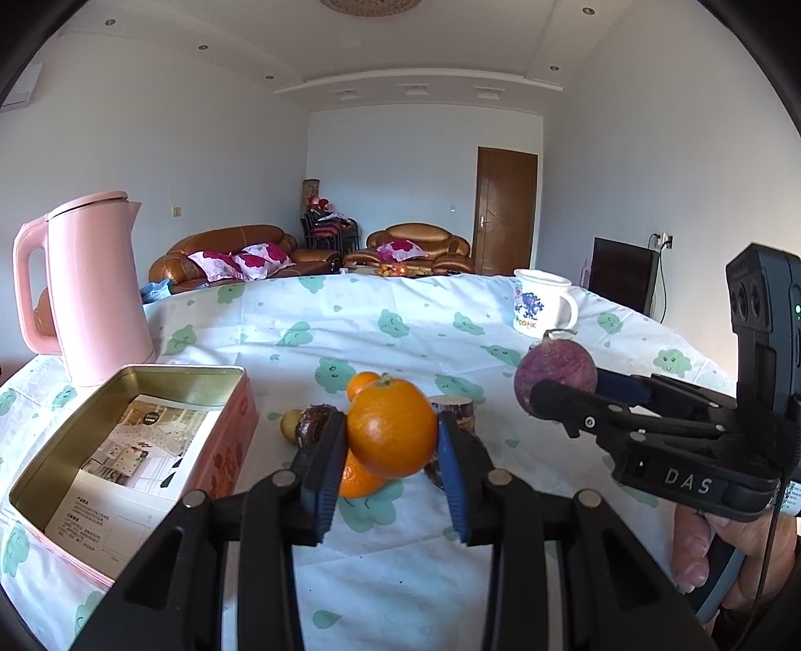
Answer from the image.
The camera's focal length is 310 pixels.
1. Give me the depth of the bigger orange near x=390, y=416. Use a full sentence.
The depth at the bigger orange near x=390, y=416 is 10.4 centimetres.
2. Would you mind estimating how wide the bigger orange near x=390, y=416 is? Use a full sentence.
The width across the bigger orange near x=390, y=416 works out to 3.4 centimetres.
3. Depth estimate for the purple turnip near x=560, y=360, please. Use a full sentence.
The purple turnip near x=560, y=360 has a depth from the camera of 14.5 centimetres.
